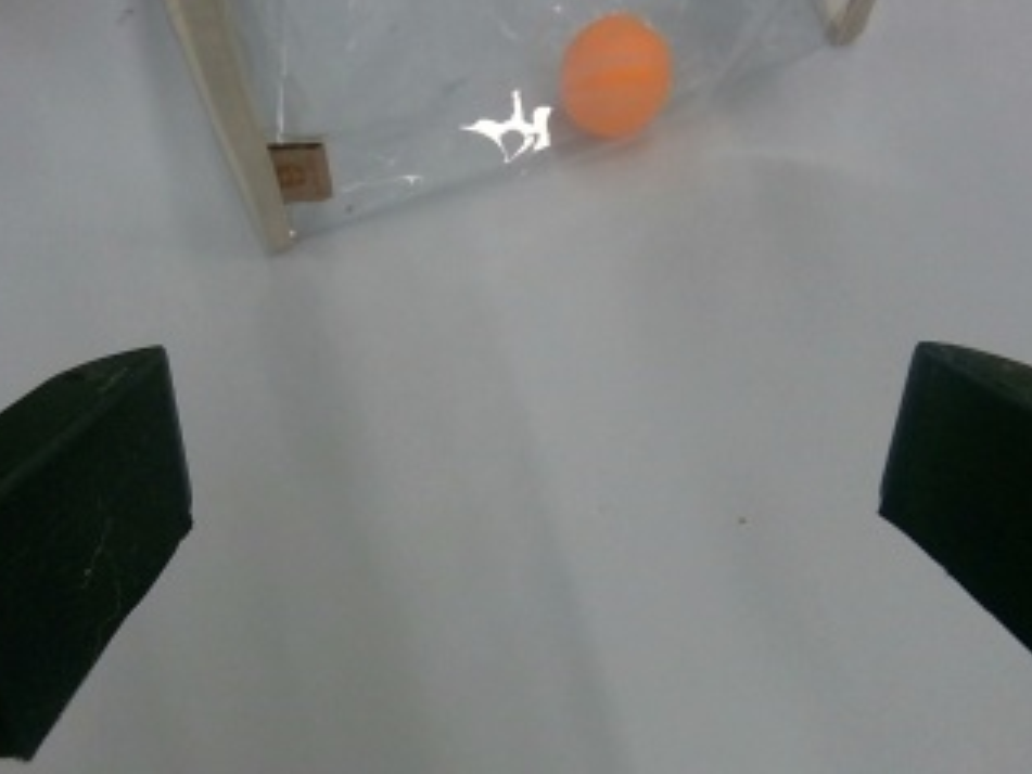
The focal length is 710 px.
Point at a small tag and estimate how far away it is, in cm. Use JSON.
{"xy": [294, 170], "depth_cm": 23.2}
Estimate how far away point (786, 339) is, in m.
0.269
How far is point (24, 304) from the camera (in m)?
0.275
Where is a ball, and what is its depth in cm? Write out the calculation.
Location: (616, 76)
Opposite edges: (561, 76), (672, 76)
Size in pixels = 672 - 561 = 111 px
Actual size ≈ 4.3 cm
Distance = focal length × actual size / size in pixels = 710 × 4.3 / 111 = 27.5 cm
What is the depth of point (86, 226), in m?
0.280
